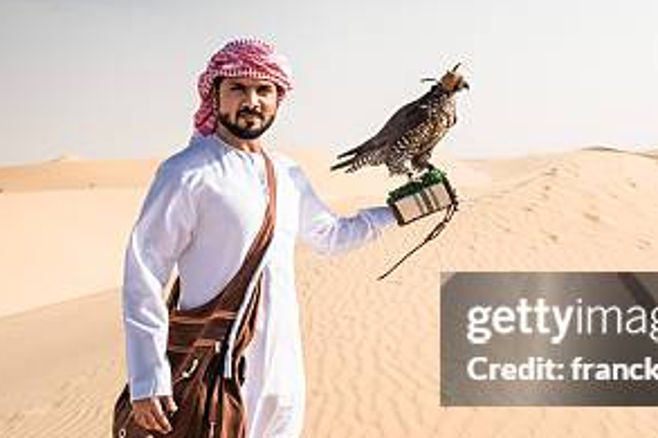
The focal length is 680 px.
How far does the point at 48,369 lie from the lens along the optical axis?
8000mm

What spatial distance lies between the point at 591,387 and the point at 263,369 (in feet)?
14.5

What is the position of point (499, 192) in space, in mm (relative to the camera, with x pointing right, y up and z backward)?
(3073, 497, -12308)

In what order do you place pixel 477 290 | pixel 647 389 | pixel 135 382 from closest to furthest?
pixel 135 382 < pixel 647 389 < pixel 477 290

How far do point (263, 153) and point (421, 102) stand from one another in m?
0.82

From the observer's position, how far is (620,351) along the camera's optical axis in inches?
267

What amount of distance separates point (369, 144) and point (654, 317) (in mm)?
5551

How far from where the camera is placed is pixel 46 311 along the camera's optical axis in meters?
12.7

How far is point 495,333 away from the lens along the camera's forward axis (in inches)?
278

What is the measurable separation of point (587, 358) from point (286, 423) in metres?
4.64

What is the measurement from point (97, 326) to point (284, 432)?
304 inches

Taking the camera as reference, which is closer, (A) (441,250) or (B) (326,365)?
(B) (326,365)

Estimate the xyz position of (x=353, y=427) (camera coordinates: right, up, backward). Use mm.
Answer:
(193, -1656, -5498)

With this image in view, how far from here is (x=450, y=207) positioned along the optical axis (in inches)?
122

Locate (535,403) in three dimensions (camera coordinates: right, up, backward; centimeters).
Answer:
(177, -158, -596)

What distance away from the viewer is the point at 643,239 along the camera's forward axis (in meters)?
9.59

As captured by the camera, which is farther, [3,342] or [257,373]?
[3,342]

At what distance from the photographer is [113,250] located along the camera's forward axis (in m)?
23.1

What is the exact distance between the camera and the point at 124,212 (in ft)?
89.3

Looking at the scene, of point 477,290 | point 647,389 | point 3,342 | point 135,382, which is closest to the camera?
point 135,382

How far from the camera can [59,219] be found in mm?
24040

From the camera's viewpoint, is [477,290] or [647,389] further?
[477,290]

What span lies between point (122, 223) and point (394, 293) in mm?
19407
